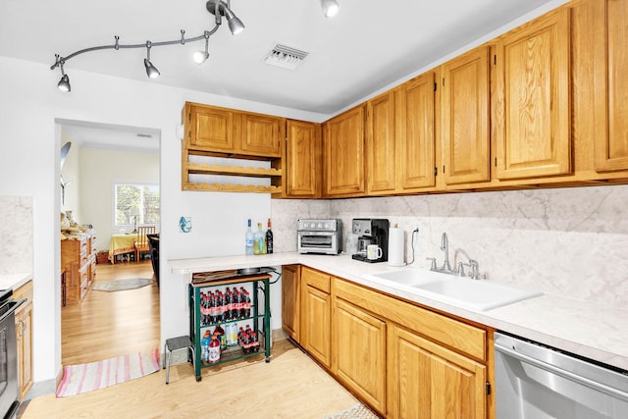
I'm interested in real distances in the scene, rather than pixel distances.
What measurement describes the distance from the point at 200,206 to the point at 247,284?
0.91 meters

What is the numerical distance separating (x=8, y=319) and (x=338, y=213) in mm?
2767

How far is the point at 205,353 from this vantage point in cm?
274

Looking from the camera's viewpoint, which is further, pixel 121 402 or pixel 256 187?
pixel 256 187

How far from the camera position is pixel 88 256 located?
212 inches

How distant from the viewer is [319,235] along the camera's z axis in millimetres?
3139

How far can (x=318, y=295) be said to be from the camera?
2.70 m

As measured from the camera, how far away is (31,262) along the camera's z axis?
7.73 feet

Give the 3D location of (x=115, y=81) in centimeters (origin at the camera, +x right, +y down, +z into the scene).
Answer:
(-165, -106, 264)

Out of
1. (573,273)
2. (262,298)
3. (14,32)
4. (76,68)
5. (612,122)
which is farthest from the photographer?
(262,298)

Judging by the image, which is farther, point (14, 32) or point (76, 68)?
point (76, 68)

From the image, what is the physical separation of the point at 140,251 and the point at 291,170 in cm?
616

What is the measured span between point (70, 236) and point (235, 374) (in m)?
3.46

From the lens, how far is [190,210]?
2973 millimetres

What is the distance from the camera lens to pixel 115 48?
2039mm

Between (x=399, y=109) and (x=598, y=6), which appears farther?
(x=399, y=109)

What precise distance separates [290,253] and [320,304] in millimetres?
775

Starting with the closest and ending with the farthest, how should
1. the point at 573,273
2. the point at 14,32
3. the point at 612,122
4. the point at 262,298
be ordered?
the point at 612,122 < the point at 573,273 < the point at 14,32 < the point at 262,298

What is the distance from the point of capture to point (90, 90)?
256 cm

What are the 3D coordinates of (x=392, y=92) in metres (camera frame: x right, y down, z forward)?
(0.60, -0.89, 2.43)

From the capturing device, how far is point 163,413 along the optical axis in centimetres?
215

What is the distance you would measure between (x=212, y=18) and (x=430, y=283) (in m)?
2.10

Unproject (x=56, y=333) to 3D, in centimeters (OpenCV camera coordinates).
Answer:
(-200, 96, 247)
